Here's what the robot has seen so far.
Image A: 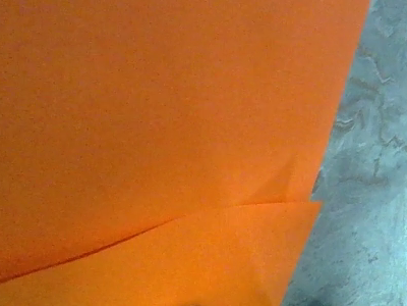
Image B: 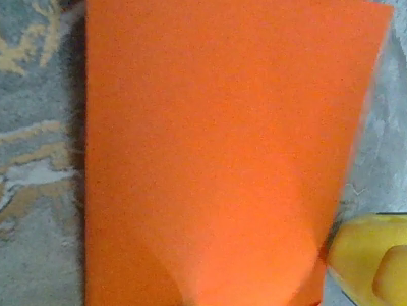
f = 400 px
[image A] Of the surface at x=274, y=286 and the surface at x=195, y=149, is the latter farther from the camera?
No

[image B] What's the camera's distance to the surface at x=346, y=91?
Approximately 11.8 cm

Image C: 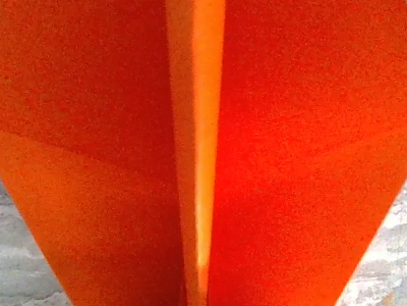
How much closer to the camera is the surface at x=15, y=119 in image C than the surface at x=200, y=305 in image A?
2.1 cm

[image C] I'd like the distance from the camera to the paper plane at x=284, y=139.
Approximately 7.3 cm

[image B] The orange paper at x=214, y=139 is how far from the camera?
Approximately 7.8 cm

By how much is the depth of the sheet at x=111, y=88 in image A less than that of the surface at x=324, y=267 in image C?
2.4 cm

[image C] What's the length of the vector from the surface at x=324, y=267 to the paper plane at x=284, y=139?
Approximately 3.1 cm

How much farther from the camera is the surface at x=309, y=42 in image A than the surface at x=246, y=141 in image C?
2.2 cm

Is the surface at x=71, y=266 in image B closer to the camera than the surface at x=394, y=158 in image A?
Yes

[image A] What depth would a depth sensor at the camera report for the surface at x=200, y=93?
Approximately 7.3 cm

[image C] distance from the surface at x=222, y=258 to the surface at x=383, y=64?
Approximately 4.7 cm

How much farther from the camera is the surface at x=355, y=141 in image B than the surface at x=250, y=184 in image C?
7.1 cm

